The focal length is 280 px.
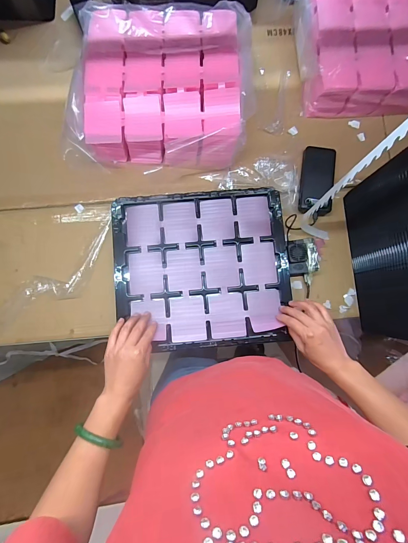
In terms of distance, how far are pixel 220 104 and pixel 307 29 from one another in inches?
10.69

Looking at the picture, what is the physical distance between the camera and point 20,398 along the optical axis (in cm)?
124.4

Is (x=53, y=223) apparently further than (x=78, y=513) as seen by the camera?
Yes

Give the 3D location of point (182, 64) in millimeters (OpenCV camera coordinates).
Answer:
(-46, -437, 599)

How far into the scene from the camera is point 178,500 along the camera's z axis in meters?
0.22

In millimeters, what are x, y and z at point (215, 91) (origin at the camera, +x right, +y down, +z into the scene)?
(24, -366, 579)

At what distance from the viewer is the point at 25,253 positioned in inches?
26.21

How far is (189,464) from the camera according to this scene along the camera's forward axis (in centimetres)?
23.9

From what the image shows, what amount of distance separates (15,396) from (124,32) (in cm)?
139.7

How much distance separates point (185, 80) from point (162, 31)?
0.12 meters

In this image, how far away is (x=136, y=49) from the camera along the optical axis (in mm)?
596

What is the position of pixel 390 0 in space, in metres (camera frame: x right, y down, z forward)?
(0.417, -0.606, 0.636)

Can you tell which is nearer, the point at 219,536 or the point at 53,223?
the point at 219,536

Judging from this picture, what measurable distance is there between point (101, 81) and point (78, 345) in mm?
1089

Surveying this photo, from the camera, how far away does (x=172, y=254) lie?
2.020 ft

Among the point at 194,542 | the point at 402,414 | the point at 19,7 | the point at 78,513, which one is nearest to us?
the point at 194,542

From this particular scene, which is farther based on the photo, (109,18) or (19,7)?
(19,7)

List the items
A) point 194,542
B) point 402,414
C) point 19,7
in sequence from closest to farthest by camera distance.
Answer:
point 194,542 → point 402,414 → point 19,7

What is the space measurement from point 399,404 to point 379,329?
201mm

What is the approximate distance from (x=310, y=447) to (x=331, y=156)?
64.1cm

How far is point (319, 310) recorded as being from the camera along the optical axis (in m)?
0.55

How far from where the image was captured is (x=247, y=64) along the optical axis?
0.59 metres

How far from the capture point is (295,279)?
664 mm
